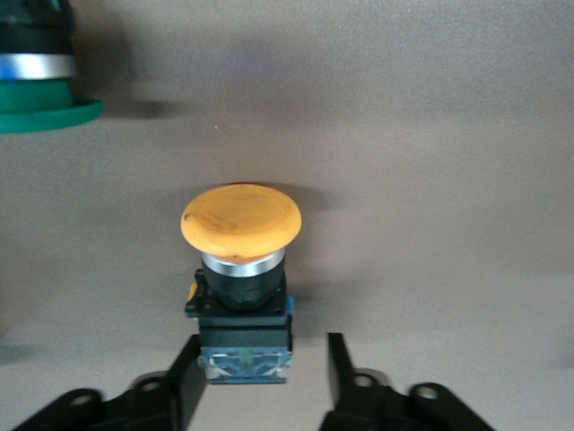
> The yellow-capped button at (240,269) vs the green cap at (40,99): is the first one farther from the camera?
Yep.
> Could you estimate how far point (216,268) is from the camera, in inches? Number only.
4.4
> Quick one: depth of point (160,58), in inches? Number only.
4.2
> So how far is point (491,122) from the green cap at (40,99), in inches? Number only.
5.5
> Can you tell how far point (327,142) is from the camera, in inches? Number only.
4.8
